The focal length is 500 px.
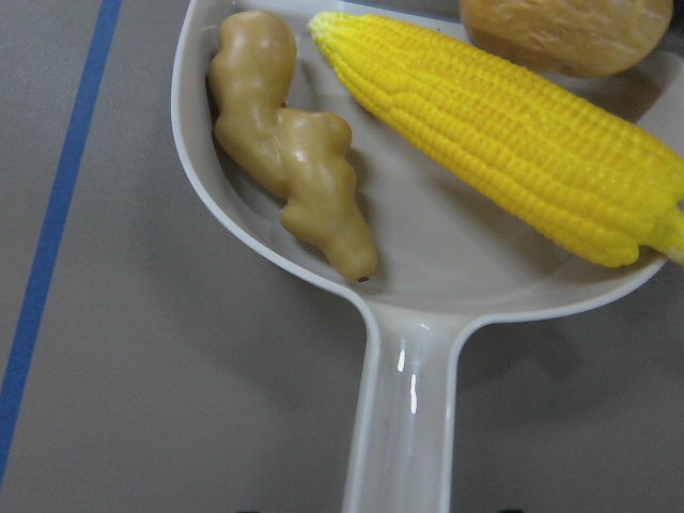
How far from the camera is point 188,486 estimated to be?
0.705ft

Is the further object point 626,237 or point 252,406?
point 252,406

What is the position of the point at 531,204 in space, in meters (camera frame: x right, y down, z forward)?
(0.072, -0.021, 0.188)

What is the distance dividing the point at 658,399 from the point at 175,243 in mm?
238

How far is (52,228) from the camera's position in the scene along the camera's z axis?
0.23m

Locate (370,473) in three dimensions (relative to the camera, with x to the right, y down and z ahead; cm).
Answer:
(0.9, 6.7, 15.5)

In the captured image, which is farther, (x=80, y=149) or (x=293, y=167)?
(x=80, y=149)

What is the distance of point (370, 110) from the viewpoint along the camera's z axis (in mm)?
230

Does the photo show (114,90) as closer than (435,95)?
No

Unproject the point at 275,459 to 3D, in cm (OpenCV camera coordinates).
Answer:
(-3.0, 8.8, 21.9)

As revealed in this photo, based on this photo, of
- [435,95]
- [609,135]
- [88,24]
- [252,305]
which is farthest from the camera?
[88,24]

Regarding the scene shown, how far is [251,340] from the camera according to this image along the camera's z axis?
22.8 centimetres

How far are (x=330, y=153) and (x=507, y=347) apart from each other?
0.12 metres

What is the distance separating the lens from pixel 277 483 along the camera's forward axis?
0.712ft

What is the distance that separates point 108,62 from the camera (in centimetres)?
25.0

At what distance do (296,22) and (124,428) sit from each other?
21.2 cm

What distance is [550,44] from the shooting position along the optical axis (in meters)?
0.21

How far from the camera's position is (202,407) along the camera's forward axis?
8.71 inches

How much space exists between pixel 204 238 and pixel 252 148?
0.05 meters

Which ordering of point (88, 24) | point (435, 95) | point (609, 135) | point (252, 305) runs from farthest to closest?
point (88, 24) > point (252, 305) > point (435, 95) > point (609, 135)

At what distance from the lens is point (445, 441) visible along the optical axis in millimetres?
157

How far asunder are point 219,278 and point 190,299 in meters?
0.02
